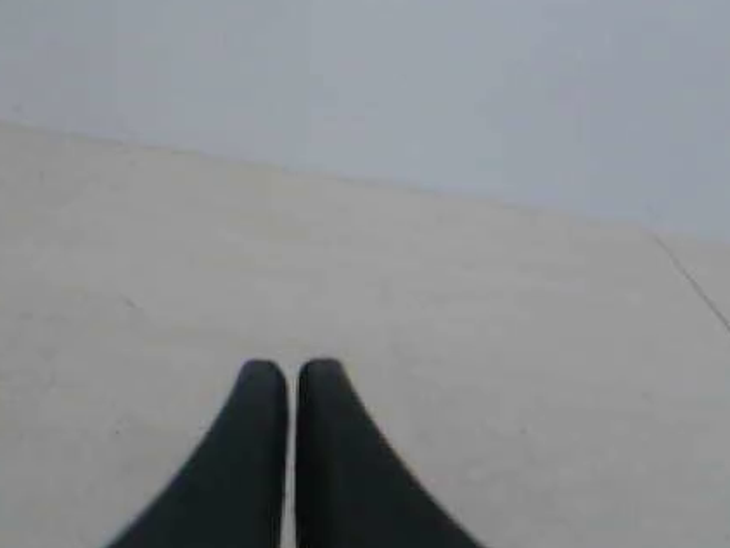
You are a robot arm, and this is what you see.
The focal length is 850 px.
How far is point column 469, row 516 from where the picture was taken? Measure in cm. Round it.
41 cm
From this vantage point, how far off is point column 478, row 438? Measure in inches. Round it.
18 in
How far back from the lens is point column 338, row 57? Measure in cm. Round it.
63 cm
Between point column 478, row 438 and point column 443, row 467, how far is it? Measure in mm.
33 mm
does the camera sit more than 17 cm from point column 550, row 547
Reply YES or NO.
YES
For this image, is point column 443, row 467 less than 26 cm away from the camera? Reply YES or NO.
NO
